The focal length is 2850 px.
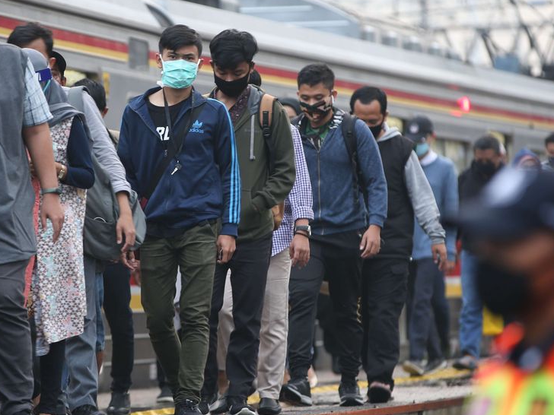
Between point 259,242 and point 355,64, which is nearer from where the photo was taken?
point 259,242

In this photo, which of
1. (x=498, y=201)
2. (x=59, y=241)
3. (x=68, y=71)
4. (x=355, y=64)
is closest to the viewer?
(x=498, y=201)

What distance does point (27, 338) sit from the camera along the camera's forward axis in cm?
1076

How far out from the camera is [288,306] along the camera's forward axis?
14667 millimetres

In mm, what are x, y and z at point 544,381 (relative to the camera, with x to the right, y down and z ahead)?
(403, 263, 4304)

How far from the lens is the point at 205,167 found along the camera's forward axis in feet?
40.8

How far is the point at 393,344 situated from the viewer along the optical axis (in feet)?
49.8

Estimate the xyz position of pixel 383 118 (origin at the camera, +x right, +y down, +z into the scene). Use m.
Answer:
(0.60, -0.51, 16.15)

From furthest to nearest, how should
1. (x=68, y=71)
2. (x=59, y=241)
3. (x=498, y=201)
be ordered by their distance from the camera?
(x=68, y=71) > (x=59, y=241) > (x=498, y=201)

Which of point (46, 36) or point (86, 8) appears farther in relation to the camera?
point (86, 8)

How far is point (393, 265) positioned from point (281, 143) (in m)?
2.05

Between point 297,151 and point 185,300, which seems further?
point 297,151

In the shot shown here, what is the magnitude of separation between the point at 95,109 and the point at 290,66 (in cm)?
985

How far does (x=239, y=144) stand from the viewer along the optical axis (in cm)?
1348

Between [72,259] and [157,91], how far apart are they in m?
1.24

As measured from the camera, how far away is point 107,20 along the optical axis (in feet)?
61.3

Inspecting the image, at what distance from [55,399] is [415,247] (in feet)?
31.8

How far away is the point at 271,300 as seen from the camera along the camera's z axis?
1415 centimetres

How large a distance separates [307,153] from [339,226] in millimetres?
439

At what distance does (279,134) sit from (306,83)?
57.0 inches

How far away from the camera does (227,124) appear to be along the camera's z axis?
12.6 metres

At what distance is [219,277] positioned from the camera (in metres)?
13.5

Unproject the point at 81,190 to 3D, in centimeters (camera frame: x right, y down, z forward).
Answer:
(-84, -7, 1221)
